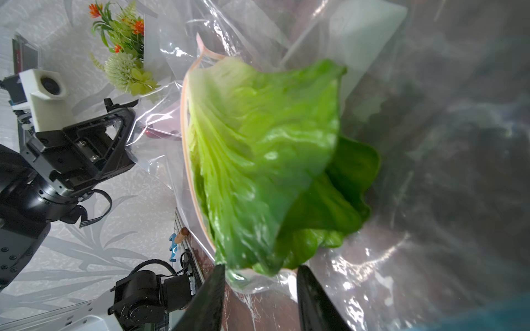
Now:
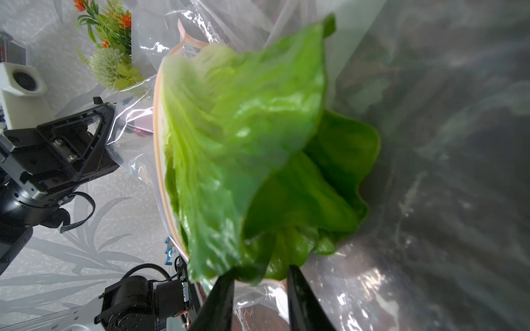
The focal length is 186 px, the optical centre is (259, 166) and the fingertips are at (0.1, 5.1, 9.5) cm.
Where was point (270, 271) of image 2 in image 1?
[285, 262]
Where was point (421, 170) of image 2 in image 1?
[411, 169]
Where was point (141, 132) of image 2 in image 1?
[156, 133]
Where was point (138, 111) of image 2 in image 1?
[157, 115]
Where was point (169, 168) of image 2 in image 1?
[196, 174]
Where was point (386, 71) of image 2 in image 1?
[384, 87]
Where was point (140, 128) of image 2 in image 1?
[158, 131]
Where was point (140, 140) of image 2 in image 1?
[158, 142]
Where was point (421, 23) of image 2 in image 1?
[413, 50]
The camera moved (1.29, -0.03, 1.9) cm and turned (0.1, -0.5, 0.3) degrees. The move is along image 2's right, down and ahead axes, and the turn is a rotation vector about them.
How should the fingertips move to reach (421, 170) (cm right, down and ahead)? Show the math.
In image 1: (411, 169)
Lens distortion: small
Corrected for the turn = (411, 169) rotated by (-0.1, 0.5, -0.3) degrees = (414, 169)
Disparity in x = 414 - 421 = -7 px, too small to triangulate
Depth ≈ 8.0 cm
Right of the camera = (x - centre x) * depth / focal length = (421 - 259) * 8.0 / 186 = 7.0 cm
Down from the camera = (y - centre y) * depth / focal length = (170 - 166) * 8.0 / 186 = 0.2 cm
Offset = (right, down, depth) - fingertips = (7.0, 0.2, 8.0) - (0.1, 5.1, 9.5) = (6.9, -4.9, -1.5) cm
Between the fingers? no
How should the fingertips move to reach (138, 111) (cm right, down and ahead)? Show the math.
In image 1: (157, 115)
Lens distortion: small
Corrected for the turn = (157, 115) rotated by (-0.1, 0.5, -0.3) degrees = (159, 116)
Disparity in x = 159 - 138 = 21 px
Pixels from centre = 159 - 259 = -100 px
Depth = (focal length * move right - pixels from centre * move ahead) / disparity = (186 * 1.29 - (-100) * 1.9) / 21 = (239.94 - (-190)) / 21 = 429.94 / 21 = 20.5 cm
Right of the camera ≈ -13.2 cm
Down from the camera ≈ -5.7 cm
Offset = (right, down, depth) - fingertips = (-13.2, -5.7, 20.5) - (0.1, 5.1, 9.5) = (-13.3, -10.8, 11.0) cm
Between the fingers? no
